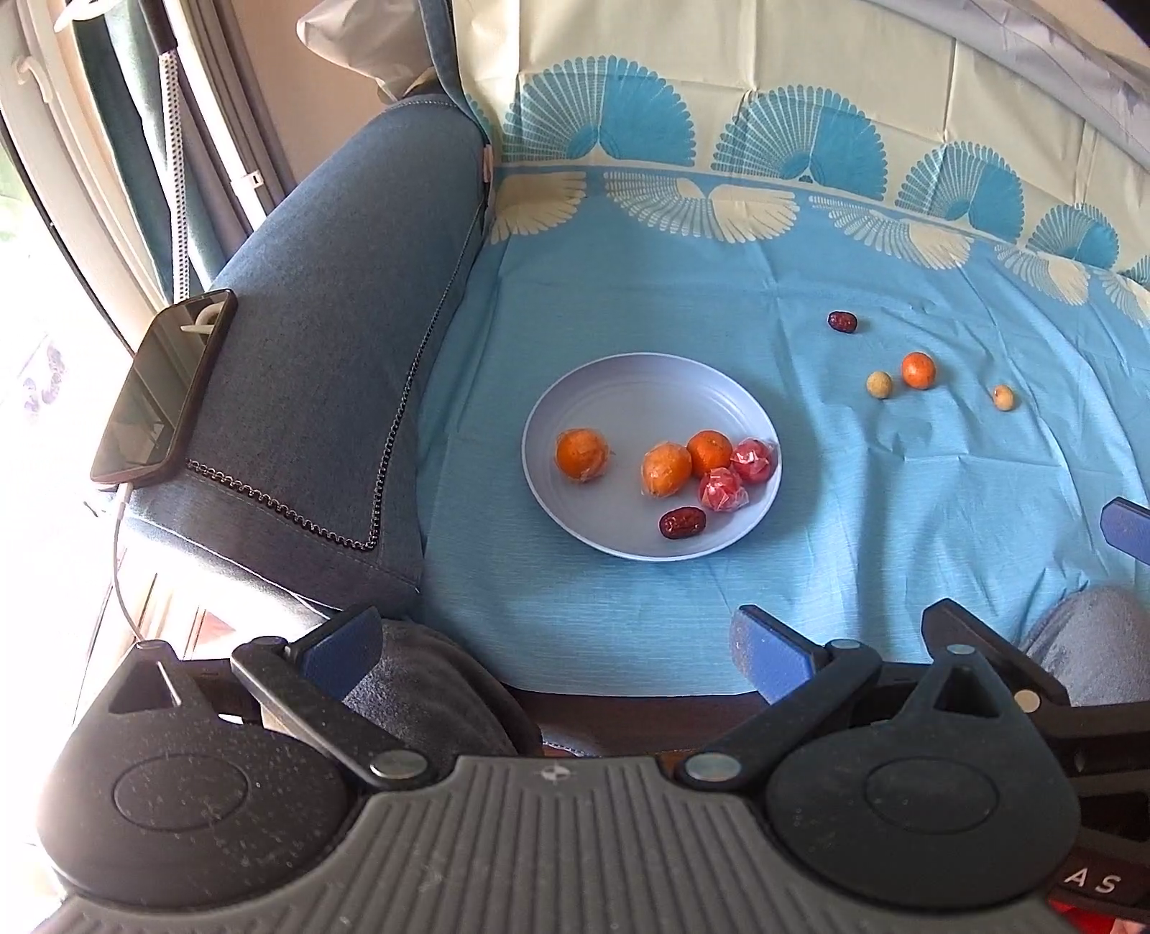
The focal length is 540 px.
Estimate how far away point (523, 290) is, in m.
0.54
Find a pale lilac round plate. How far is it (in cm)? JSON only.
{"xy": [626, 381], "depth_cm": 44.6}
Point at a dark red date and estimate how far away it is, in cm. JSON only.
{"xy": [681, 523], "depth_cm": 36.3}
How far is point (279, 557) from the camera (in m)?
0.26
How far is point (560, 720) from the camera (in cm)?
32.1
